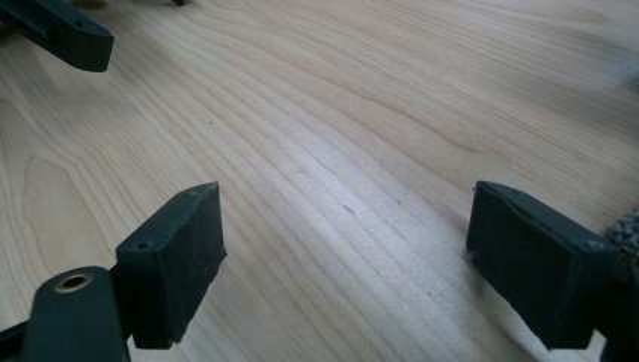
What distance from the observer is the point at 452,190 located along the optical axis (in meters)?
0.11

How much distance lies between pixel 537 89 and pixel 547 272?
95 mm

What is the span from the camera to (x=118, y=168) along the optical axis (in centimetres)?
14.0

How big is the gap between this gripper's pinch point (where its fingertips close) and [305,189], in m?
0.02

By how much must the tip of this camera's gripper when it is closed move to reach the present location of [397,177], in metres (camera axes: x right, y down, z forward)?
(0.019, -0.008, 0.005)

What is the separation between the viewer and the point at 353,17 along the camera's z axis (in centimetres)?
16.9

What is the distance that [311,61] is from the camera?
15.6 cm

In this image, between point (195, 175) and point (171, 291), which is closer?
point (171, 291)

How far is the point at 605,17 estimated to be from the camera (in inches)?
5.61

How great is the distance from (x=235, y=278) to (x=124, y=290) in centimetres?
4.8

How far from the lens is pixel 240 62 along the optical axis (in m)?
0.16

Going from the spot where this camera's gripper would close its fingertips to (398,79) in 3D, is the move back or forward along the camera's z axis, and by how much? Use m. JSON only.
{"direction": "forward", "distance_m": 0.029}

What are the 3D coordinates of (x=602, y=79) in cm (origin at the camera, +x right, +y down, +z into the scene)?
(11.0, -3.9, 12.6)

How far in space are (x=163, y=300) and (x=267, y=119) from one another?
9.3cm

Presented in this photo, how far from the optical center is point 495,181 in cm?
11.1

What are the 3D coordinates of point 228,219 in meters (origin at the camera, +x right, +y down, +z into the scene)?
(-0.033, 0.014, 0.119)

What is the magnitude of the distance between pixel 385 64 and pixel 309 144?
0.175 feet

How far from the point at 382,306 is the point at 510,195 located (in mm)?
47

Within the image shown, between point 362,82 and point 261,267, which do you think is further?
point 362,82

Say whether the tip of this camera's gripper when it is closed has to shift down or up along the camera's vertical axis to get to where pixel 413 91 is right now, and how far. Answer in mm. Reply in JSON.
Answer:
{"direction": "up", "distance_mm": 44}

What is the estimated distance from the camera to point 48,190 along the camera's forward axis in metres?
0.14

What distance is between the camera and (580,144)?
0.11 m

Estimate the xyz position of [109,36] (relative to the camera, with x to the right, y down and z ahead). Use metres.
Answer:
(-0.088, -0.060, 0.136)

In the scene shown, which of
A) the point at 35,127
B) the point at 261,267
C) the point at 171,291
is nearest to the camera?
the point at 171,291

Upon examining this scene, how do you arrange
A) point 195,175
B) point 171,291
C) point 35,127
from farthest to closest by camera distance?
point 35,127 > point 195,175 > point 171,291

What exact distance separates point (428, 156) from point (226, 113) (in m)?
0.09

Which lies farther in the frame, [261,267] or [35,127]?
[35,127]
